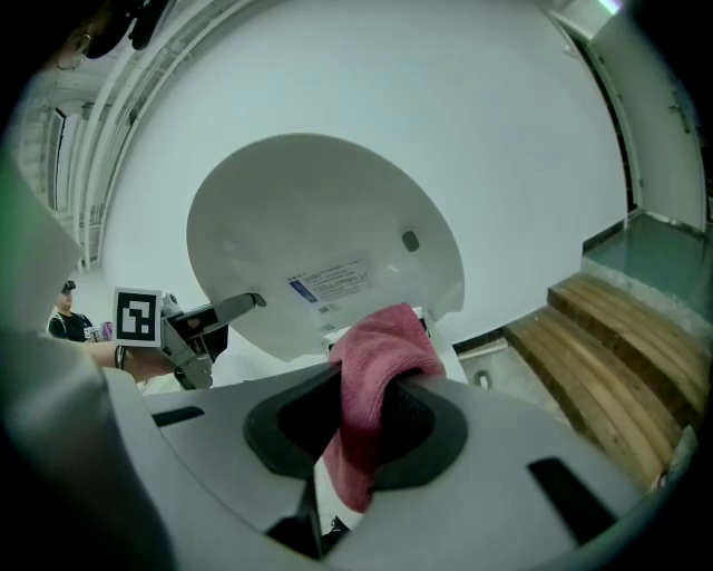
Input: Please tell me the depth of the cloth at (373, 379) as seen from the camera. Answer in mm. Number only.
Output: 80
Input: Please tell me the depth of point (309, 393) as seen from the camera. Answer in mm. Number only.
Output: 66
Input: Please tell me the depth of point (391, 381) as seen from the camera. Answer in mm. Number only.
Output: 79
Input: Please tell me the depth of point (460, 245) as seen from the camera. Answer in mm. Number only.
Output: 634
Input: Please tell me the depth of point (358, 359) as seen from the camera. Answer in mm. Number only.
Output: 91
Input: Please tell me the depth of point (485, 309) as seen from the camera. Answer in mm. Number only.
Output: 721
